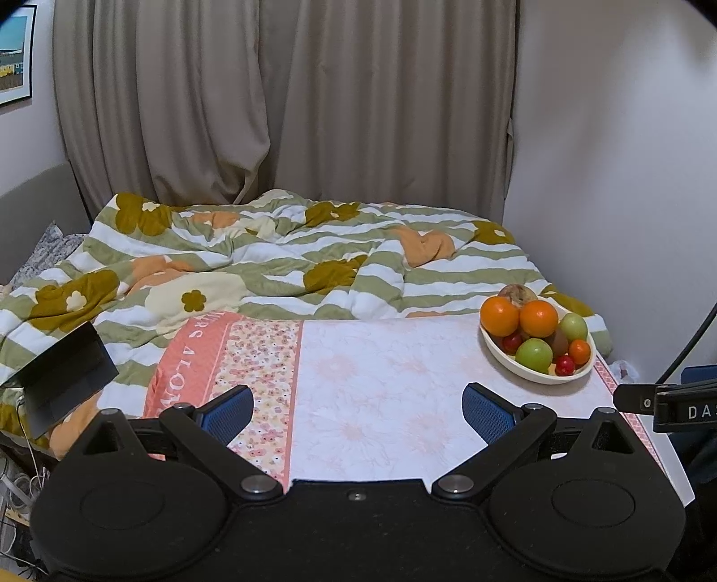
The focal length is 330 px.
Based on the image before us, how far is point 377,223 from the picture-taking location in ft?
3.935

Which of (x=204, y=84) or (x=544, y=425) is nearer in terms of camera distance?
(x=544, y=425)

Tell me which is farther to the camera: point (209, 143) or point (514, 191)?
point (514, 191)

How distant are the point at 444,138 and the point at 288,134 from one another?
710mm

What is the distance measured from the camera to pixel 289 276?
908mm

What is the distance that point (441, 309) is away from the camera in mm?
821

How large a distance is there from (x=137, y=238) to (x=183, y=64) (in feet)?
2.473

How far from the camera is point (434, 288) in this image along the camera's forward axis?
3.073 feet

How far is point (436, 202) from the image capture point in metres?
1.575

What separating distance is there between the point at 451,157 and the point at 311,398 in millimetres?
1441

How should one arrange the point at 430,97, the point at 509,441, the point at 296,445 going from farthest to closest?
the point at 430,97
the point at 296,445
the point at 509,441

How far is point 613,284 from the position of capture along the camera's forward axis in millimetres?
818

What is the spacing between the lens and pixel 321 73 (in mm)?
1152

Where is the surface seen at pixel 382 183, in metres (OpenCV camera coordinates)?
(0.114, -0.596, 1.480)

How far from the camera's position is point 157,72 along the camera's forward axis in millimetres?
927

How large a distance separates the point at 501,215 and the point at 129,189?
1.797 m

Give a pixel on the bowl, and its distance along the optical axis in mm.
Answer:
(498,354), 416 mm

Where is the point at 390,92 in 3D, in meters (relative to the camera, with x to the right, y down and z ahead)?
(0.136, -0.929, 1.196)
